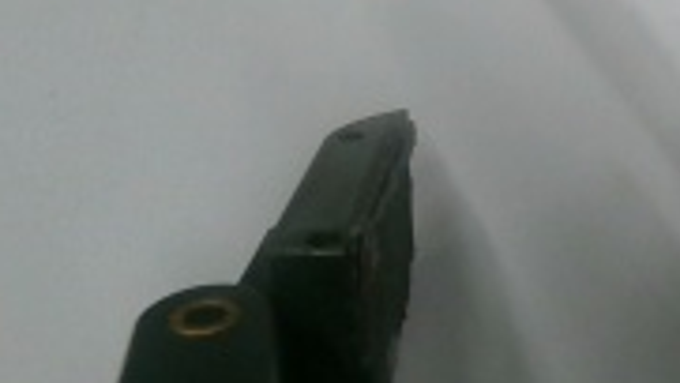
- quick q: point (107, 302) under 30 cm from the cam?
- yes
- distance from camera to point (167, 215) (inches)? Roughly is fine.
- approx. 5 in
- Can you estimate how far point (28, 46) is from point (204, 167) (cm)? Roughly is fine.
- approx. 4 cm
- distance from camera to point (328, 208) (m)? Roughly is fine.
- approx. 0.08 m
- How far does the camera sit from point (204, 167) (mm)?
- approx. 125 mm
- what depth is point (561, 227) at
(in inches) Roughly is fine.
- approx. 4 in
